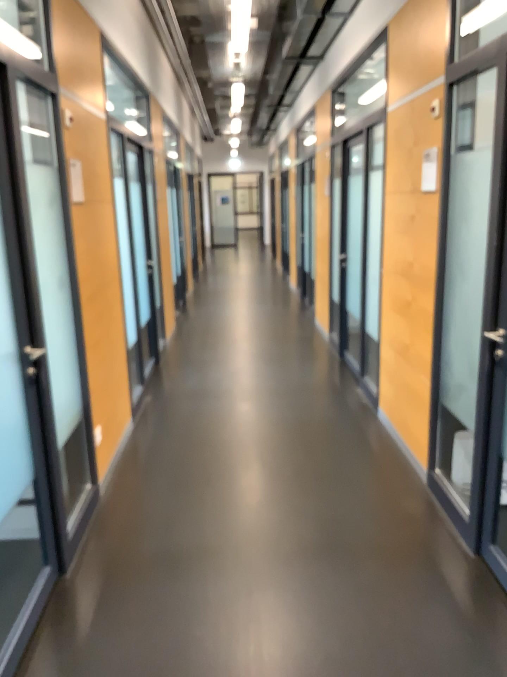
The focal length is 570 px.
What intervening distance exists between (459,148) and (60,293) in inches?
91.4

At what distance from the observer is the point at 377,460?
348 cm

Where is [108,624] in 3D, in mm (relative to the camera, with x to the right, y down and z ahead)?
(-551, 1119, 2188)

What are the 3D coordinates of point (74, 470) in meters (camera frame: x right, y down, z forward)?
(-0.85, 0.66, 2.71)

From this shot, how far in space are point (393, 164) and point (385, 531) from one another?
7.24 ft

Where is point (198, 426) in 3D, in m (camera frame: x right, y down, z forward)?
(-0.39, 0.67, 4.07)

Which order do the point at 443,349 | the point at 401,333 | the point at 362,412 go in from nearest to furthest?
the point at 443,349, the point at 401,333, the point at 362,412

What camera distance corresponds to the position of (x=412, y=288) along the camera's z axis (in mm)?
3248

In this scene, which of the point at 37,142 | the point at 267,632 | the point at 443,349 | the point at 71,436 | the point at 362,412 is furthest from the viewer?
the point at 362,412

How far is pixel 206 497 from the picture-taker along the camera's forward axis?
3.10 m

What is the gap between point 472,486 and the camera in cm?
248

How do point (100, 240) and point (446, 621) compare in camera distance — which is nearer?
point (446, 621)

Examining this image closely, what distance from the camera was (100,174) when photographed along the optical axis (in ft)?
11.3

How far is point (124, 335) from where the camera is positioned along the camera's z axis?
13.2ft

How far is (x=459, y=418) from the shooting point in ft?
8.91

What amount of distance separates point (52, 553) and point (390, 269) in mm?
2579

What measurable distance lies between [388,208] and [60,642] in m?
3.02

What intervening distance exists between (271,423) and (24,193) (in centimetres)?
247

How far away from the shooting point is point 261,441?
3775mm

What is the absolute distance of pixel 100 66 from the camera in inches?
138

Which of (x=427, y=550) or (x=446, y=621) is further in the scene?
(x=427, y=550)

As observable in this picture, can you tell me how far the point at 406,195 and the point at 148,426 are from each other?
2.34m

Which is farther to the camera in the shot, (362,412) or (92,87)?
(362,412)
